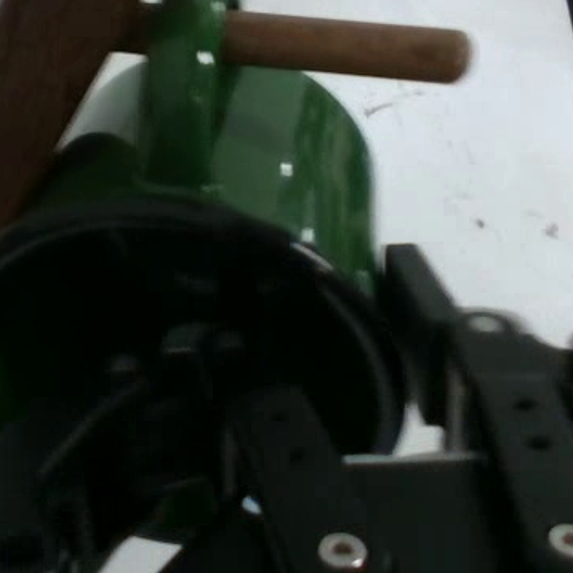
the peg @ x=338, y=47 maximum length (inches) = 1.7
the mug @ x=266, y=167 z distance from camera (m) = 0.181
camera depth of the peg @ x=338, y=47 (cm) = 16.9
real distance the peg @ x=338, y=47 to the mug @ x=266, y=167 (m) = 0.026
